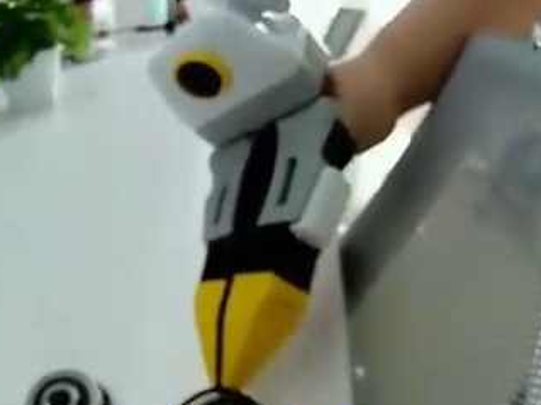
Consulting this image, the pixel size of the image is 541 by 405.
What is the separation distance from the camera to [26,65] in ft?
1.936

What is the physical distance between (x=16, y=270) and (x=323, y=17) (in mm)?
5119

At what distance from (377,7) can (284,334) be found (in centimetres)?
535.2

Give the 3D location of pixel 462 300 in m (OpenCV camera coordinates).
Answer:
(0.118, 0.055, 0.191)

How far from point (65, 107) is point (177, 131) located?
349mm

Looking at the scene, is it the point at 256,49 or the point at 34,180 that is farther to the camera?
the point at 34,180

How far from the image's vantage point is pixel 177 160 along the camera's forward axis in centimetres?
40.0

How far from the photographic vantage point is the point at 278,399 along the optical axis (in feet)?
0.536

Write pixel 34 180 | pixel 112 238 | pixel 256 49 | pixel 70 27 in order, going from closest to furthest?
pixel 256 49
pixel 112 238
pixel 34 180
pixel 70 27

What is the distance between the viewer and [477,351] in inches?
6.67

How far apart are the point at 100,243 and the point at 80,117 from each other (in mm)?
411

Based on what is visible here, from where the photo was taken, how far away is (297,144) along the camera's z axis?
16.1cm

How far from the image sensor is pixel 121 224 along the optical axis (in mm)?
288

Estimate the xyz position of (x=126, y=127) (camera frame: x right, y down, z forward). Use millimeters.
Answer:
(-213, -118, 507)

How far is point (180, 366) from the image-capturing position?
0.577 ft

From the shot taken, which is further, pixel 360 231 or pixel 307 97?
pixel 360 231

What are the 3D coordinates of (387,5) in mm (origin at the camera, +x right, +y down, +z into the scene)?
(1665, -2758, 4311)

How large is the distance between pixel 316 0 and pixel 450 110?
16.489 ft

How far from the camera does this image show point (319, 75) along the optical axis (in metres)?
0.166

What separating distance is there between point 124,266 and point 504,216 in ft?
0.839

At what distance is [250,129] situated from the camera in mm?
184

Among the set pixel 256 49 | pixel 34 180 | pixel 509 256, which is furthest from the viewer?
pixel 34 180

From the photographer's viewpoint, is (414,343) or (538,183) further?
(414,343)
